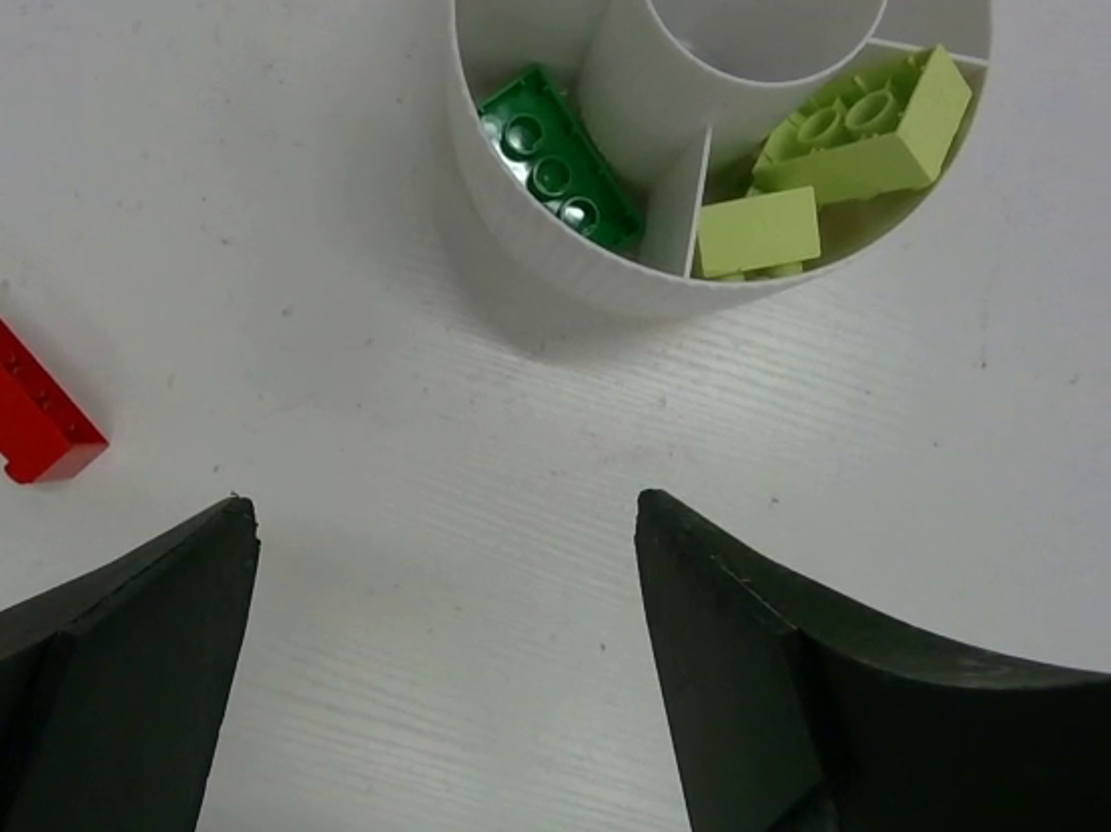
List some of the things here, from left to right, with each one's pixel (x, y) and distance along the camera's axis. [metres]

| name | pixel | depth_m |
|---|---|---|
| green toy brick | [530, 125] | 0.257 |
| light green toy brick | [771, 233] | 0.211 |
| light green toy brick | [891, 127] | 0.205 |

